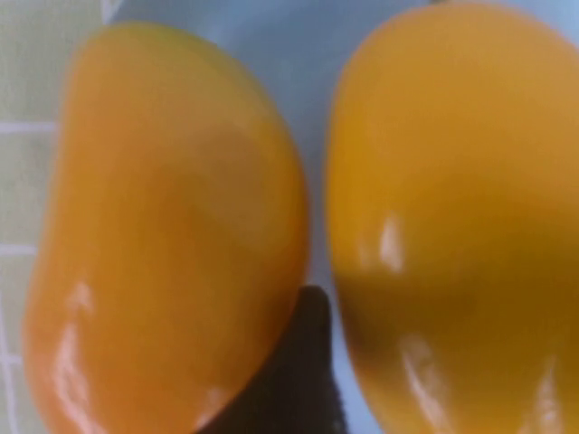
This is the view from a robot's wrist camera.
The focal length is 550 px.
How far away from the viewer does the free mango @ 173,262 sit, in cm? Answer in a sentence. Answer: The free mango @ 173,262 lies at roughly 12.0 cm from the camera.
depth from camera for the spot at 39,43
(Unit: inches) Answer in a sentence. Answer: The spot at 39,43 sits 6.3 in from the camera.
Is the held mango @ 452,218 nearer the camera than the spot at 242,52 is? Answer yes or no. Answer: yes
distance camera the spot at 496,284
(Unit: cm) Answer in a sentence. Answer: The camera sees the spot at 496,284 at a depth of 10.1 cm.
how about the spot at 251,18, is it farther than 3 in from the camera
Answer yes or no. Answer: yes
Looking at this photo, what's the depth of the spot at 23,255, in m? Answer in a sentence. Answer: In this image, the depth of the spot at 23,255 is roughly 0.179 m.
